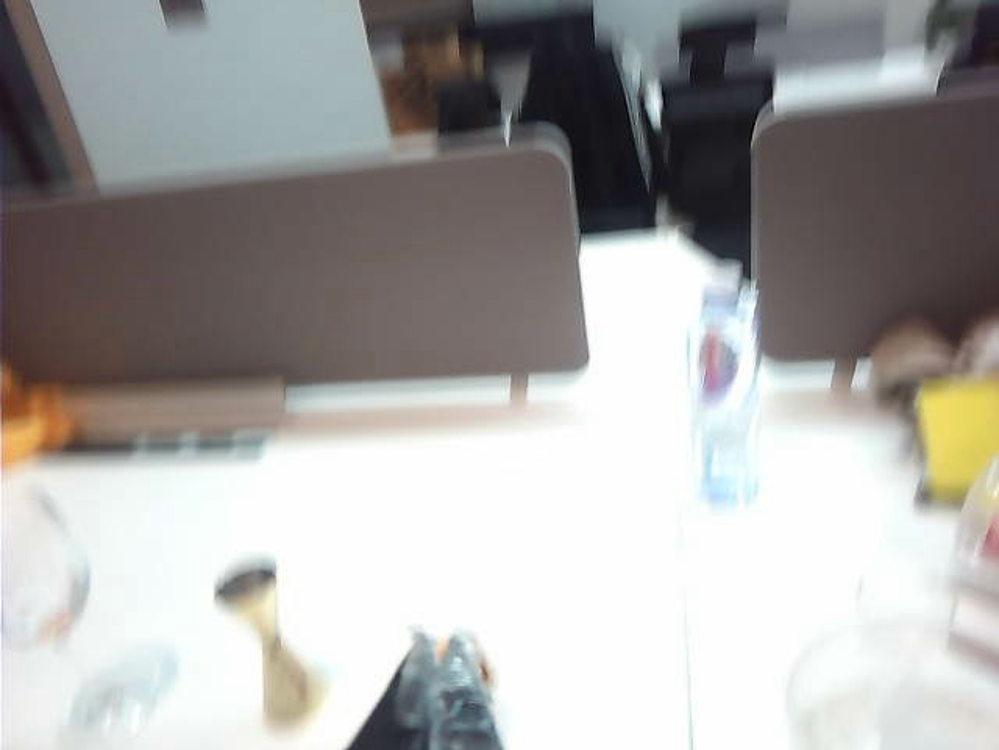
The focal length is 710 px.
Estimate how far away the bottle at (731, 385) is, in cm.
59.9
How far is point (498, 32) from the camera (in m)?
2.58
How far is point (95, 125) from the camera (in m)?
2.17
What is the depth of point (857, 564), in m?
0.61
